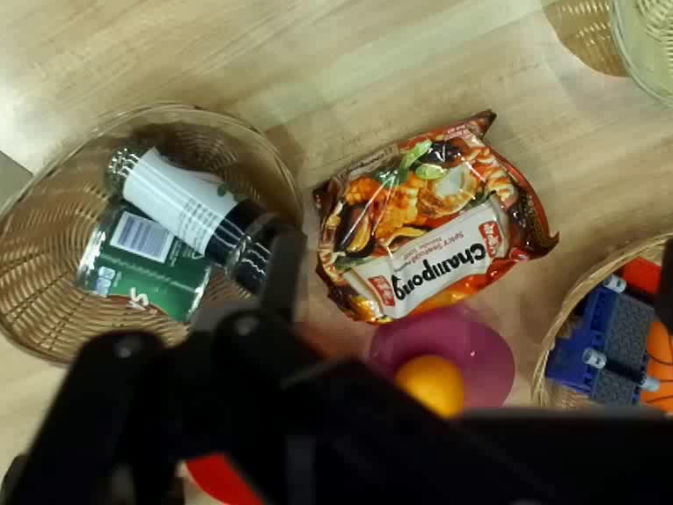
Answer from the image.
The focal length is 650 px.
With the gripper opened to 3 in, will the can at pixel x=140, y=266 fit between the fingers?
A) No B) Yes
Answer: B) Yes
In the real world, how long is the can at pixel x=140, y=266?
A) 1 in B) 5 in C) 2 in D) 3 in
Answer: D) 3 in
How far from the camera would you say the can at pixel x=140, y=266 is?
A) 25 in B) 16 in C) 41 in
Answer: B) 16 in
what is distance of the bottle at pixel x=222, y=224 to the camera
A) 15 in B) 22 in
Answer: A) 15 in
